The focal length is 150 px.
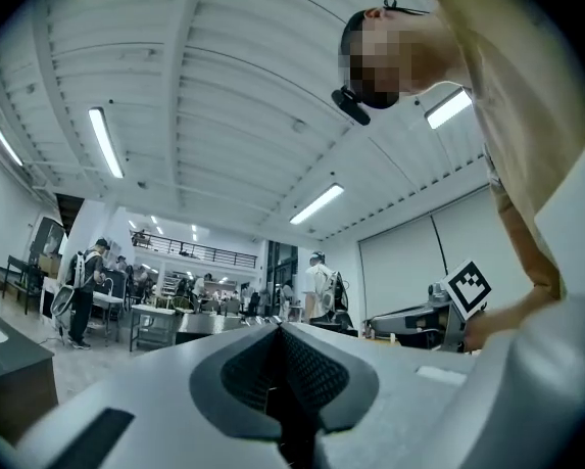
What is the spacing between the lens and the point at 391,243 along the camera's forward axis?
3084 mm

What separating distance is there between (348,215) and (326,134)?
201.9 cm

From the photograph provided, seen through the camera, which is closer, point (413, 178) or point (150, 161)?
point (150, 161)

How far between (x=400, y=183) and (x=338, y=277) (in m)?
2.064

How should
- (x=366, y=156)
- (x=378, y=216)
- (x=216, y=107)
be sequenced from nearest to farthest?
(x=216, y=107) < (x=366, y=156) < (x=378, y=216)

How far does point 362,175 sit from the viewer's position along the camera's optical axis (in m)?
2.280

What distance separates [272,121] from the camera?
152.4cm

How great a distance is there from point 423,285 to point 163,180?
199.89 inches

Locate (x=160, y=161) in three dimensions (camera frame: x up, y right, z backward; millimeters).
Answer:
(1155, -1990, -1785)

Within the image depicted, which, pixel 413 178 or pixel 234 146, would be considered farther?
pixel 413 178

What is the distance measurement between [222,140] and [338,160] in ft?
4.968

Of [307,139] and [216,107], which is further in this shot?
[307,139]

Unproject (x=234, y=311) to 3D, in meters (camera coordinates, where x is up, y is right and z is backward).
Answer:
(-1.925, -1.449, -3.429)

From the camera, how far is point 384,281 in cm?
308.6

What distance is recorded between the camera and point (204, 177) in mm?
2230

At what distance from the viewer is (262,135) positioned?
168.4 cm

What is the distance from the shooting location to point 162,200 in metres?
2.565

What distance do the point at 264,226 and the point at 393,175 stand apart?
2.872 m

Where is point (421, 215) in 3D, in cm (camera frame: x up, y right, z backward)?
(40.6, 251.3, -255.5)

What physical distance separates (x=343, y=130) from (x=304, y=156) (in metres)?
0.608

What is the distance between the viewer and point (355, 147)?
6.028 ft

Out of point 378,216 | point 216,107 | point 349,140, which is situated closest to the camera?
point 216,107

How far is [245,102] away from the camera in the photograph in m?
1.300
